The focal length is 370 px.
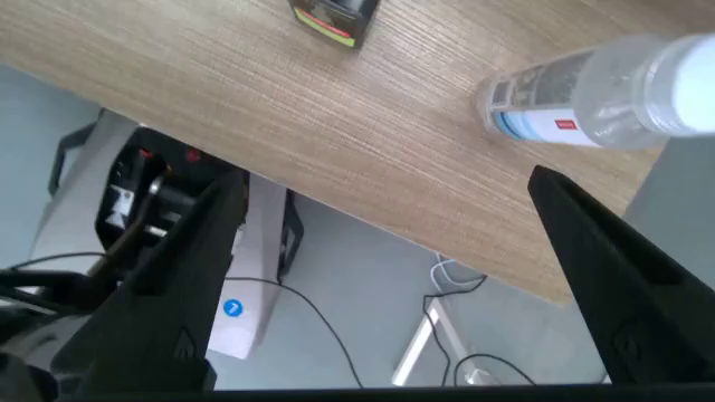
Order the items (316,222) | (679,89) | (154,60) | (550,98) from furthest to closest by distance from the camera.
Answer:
1. (316,222)
2. (154,60)
3. (550,98)
4. (679,89)

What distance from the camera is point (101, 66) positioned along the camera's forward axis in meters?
0.315

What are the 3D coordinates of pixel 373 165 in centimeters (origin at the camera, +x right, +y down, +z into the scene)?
(1.6, -3.1, 34.2)

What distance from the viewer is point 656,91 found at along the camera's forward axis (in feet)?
0.482

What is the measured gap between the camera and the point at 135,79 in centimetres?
31.9

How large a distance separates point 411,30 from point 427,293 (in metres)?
1.009

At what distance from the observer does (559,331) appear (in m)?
1.280

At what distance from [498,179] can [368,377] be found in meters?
1.097

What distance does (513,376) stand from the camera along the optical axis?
1296 millimetres

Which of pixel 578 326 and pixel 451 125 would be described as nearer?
pixel 451 125

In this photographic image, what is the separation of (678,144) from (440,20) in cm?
124.5

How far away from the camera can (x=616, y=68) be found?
166mm

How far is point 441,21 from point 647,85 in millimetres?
208

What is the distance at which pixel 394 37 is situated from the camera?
0.322 m

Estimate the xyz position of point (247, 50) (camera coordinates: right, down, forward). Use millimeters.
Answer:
(-95, -129, 318)

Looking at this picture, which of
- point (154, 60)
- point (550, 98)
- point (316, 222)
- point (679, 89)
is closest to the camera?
point (679, 89)

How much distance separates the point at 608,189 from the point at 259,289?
71.0 cm

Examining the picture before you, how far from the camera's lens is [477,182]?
1.149 ft

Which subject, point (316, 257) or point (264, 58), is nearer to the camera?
point (264, 58)

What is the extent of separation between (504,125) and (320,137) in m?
0.157

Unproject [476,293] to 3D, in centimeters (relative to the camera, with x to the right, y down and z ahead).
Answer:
(40.4, 31.6, 122.7)

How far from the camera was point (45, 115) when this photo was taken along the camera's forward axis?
3.430 ft

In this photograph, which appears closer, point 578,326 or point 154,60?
point 154,60
